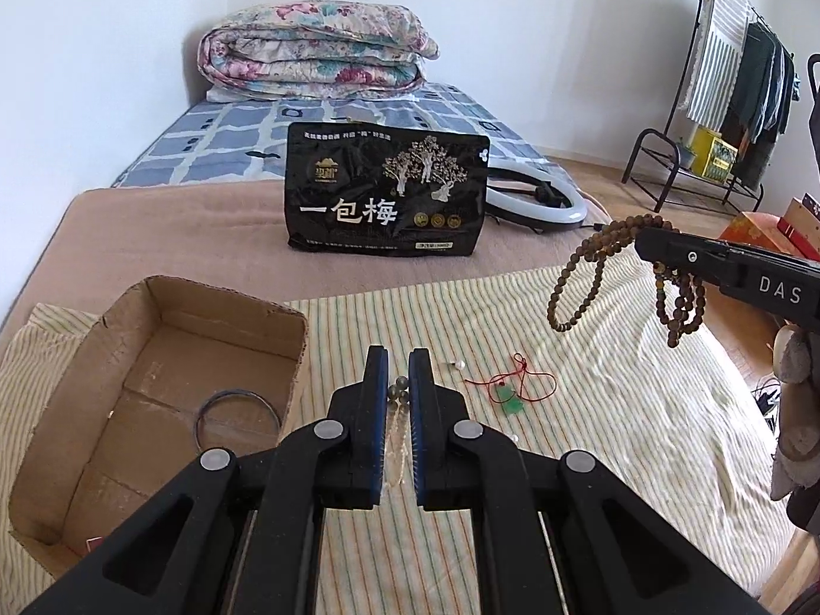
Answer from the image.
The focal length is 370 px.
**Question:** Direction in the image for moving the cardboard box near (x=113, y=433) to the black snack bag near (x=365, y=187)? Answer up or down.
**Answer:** Up.

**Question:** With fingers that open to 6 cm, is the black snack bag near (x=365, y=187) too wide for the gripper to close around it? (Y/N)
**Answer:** Y.

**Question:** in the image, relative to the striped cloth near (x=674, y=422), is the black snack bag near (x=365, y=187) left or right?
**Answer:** Left.

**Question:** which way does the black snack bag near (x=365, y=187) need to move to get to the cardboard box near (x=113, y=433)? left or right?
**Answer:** Left.

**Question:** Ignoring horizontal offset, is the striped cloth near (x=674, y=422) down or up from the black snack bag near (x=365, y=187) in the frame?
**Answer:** Down.

